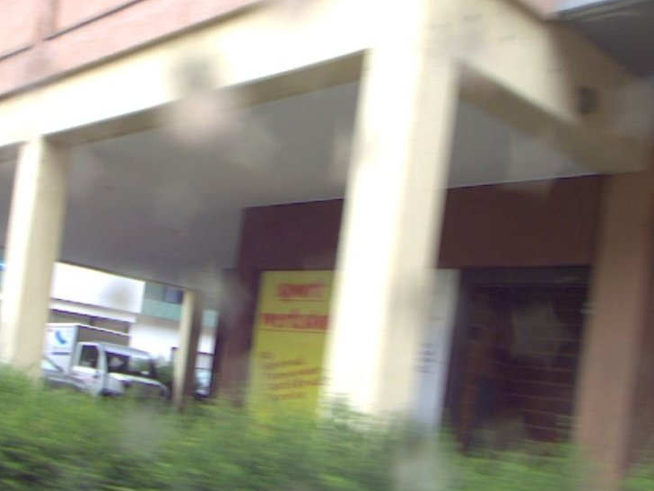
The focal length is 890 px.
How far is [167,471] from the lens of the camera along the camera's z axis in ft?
11.6

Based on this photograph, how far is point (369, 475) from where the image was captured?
3583 millimetres

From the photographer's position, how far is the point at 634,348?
21.6 feet

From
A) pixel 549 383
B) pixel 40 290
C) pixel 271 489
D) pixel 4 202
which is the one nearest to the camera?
pixel 271 489

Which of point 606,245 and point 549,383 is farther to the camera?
point 549,383

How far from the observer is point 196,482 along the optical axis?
12.1 ft

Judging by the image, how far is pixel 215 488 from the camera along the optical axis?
3621 millimetres

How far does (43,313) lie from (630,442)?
4.75m

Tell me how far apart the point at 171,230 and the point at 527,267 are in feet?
18.4

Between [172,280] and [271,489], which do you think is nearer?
[271,489]

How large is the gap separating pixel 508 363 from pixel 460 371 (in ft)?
2.44

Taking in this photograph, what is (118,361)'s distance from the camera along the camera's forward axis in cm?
1728

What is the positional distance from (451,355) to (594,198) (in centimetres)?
160

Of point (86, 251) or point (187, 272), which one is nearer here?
point (86, 251)

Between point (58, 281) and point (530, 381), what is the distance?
428 centimetres

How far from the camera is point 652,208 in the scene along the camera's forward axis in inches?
266

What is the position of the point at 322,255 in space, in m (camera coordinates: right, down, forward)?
(-0.07, 0.10, 8.78)

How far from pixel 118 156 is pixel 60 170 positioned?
0.59 metres

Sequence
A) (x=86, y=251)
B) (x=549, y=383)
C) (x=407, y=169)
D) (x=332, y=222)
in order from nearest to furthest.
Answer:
(x=407, y=169) < (x=549, y=383) < (x=332, y=222) < (x=86, y=251)

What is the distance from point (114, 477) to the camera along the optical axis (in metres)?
3.95

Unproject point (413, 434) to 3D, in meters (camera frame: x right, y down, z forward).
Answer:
(0.36, 0.77, 3.81)

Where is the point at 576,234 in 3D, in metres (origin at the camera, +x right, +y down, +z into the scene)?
(1.81, -0.05, 7.06)

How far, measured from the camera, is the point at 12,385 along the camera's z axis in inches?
204
